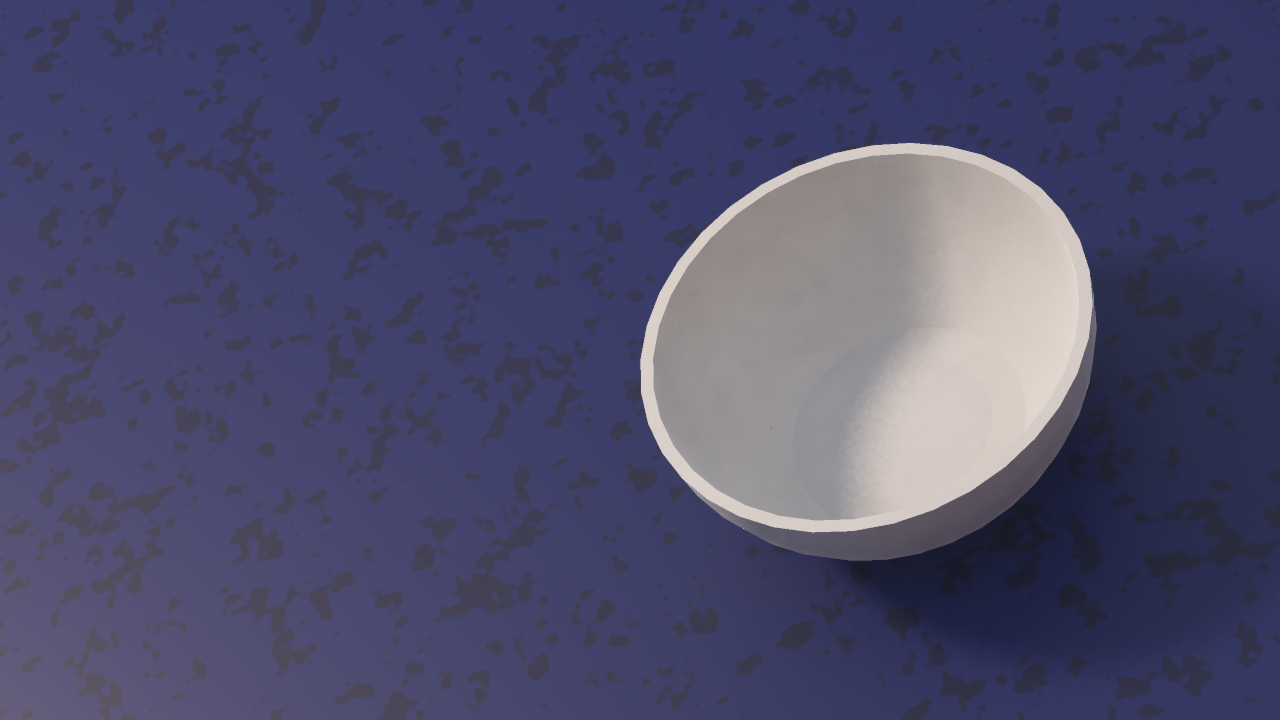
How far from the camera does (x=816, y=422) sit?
963mm

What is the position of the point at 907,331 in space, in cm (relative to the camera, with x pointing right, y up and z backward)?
(6.3, 0.7, -96.9)

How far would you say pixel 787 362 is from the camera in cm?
96.8

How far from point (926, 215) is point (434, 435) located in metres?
0.134

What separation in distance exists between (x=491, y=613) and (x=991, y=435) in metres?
0.124

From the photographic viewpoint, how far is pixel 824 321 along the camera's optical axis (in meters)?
0.971

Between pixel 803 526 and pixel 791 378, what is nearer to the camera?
pixel 803 526

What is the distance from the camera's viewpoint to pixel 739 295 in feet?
3.159

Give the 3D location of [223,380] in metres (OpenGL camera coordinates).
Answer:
(-0.104, -0.005, -1.033)

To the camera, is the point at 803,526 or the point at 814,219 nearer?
the point at 803,526

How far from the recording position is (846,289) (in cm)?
97.0

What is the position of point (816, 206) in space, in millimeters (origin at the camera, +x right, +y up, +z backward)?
(41, 36, -961)

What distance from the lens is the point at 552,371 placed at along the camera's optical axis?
1002 millimetres

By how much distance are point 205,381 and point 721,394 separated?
0.149 m

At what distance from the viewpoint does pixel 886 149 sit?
3.118 feet

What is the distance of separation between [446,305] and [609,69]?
7.7 cm

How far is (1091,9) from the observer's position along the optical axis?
1.013 meters

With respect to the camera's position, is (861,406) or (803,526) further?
(861,406)

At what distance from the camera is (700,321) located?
95.6 cm

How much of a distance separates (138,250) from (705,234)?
0.184 metres

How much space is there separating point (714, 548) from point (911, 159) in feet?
0.331
